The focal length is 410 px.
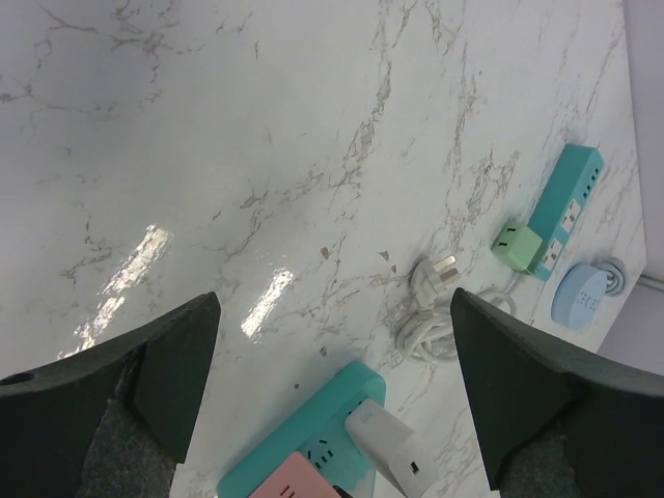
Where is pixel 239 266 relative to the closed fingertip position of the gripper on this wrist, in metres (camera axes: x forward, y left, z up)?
(0.102, 0.059, 0.009)

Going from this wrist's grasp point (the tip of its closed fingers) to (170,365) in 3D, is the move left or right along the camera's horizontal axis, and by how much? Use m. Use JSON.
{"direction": "left", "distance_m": 0.042}

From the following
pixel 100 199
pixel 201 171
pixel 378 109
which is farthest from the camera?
pixel 378 109

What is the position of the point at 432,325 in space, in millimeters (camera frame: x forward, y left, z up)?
(350, -81, -64)

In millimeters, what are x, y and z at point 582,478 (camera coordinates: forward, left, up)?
(72, -44, -41)

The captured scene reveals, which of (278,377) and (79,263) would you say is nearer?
(79,263)

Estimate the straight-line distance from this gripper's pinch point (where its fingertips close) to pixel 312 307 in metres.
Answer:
0.155

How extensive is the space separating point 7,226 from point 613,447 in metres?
0.220

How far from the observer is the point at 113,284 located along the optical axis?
0.209 metres

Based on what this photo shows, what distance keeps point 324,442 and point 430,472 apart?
83 mm

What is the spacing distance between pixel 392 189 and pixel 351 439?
0.203 metres

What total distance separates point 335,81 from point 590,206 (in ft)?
1.609

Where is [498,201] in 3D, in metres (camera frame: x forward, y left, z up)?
(0.416, -0.165, 0.050)

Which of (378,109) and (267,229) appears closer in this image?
(267,229)

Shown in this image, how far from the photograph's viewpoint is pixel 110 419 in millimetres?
78

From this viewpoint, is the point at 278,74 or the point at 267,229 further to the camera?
the point at 267,229

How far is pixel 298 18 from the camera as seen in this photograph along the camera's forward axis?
224mm

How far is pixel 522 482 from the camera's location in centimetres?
9.3

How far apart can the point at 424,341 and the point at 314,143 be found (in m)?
0.216

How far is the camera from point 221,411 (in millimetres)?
280

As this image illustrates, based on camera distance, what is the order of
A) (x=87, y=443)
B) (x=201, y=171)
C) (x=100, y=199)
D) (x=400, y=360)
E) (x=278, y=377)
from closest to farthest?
1. (x=87, y=443)
2. (x=100, y=199)
3. (x=201, y=171)
4. (x=278, y=377)
5. (x=400, y=360)

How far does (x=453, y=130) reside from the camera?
33.6 cm

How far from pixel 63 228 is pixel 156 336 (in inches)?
4.92

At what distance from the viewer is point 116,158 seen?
0.627ft

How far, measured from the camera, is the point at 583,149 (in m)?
0.456

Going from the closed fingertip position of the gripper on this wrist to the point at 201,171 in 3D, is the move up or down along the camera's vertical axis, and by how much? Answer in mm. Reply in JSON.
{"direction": "up", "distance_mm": 61}

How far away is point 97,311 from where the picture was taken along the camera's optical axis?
0.208m
